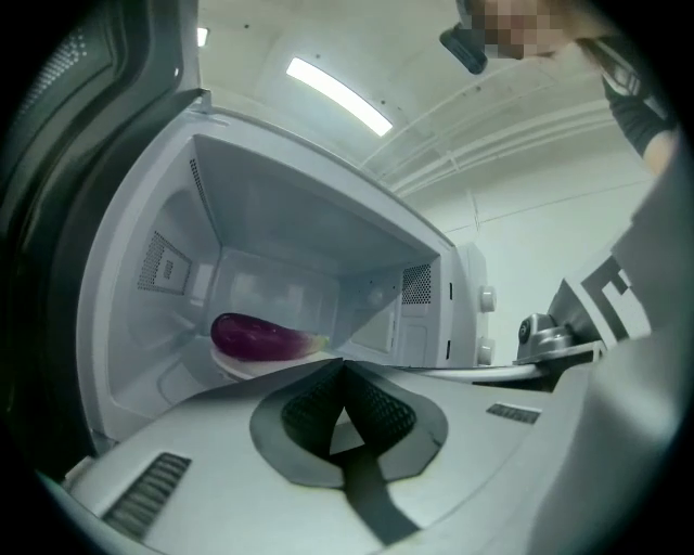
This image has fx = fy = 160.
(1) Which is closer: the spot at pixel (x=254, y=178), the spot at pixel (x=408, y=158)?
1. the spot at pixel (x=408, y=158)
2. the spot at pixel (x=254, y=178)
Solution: 2.
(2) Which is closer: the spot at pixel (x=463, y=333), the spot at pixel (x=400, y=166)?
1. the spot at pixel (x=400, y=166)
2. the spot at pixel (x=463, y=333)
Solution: 2.
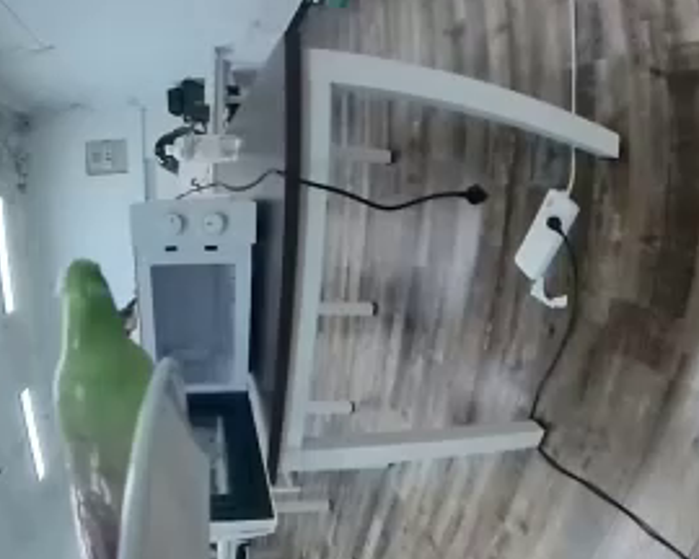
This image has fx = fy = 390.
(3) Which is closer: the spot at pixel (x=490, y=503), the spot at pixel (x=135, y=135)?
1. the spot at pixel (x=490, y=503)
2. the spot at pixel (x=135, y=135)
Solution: 1.
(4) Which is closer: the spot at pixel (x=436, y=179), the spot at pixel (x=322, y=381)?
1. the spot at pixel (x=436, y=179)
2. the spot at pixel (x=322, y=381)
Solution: 1.
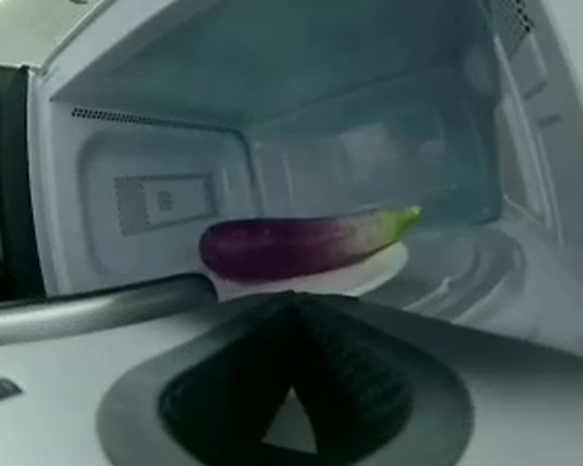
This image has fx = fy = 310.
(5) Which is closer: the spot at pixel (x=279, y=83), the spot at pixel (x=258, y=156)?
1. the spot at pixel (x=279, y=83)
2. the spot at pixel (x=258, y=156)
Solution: 1.
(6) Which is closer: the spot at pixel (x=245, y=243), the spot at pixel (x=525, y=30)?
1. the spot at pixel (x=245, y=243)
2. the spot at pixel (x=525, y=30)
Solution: 2.
